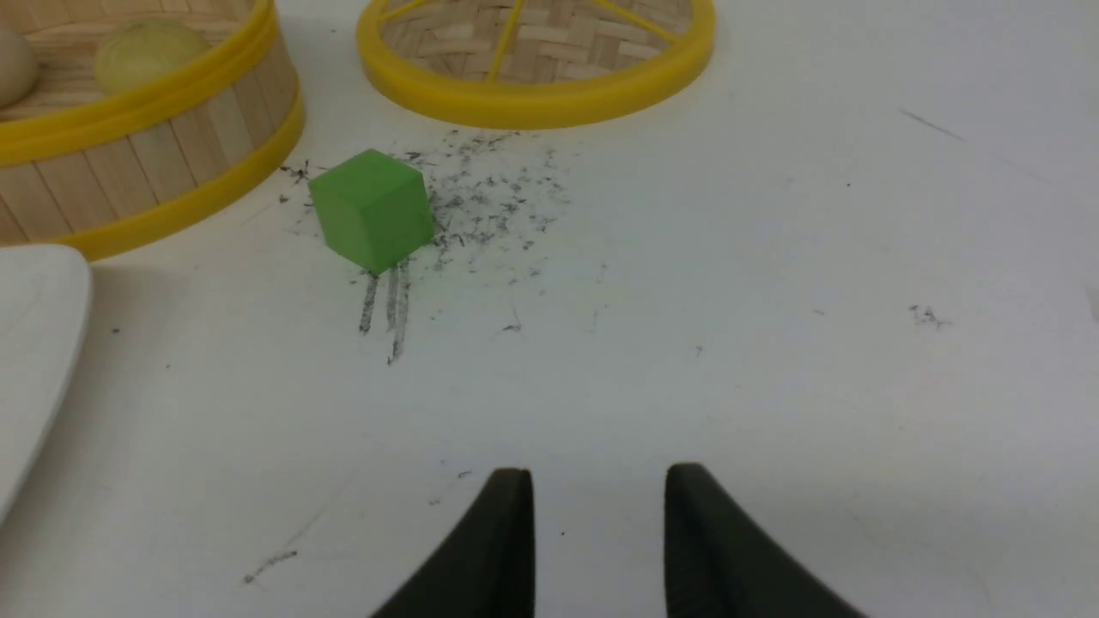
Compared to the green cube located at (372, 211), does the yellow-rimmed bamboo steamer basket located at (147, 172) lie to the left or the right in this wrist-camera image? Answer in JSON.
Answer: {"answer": "left"}
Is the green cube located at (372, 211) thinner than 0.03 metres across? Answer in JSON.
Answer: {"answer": false}
